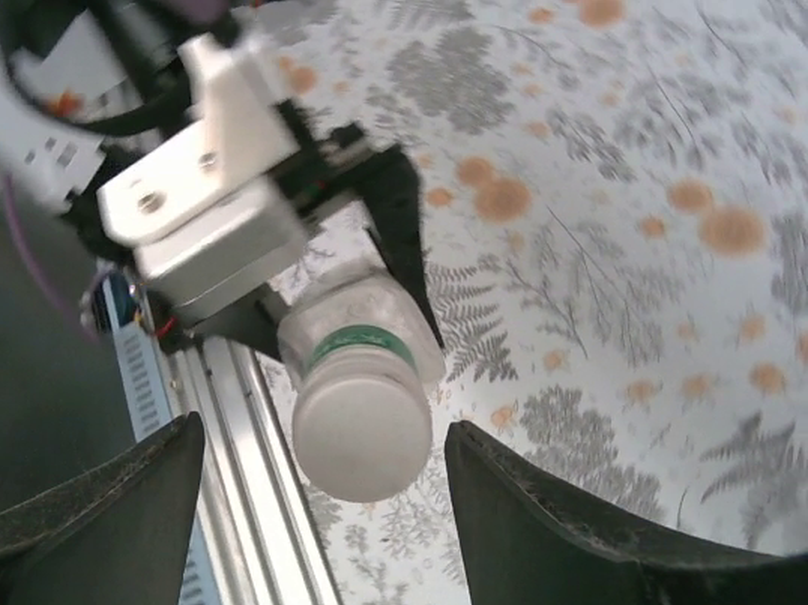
Prompt: Robot, how far are your fingertips from the green lime label?
Response: The straight-line distance between the gripper tips and the green lime label is 5.7 cm.

Prompt: Left or right: where is the small round whitish cap relative to the jaws?
Response: With respect to the fingers, the small round whitish cap is located on the right.

Prompt: How much more must the gripper move forward for its fingers to be level with the small round whitish cap?
Response: The axial distance from the jaws to the small round whitish cap is 0.9 cm.

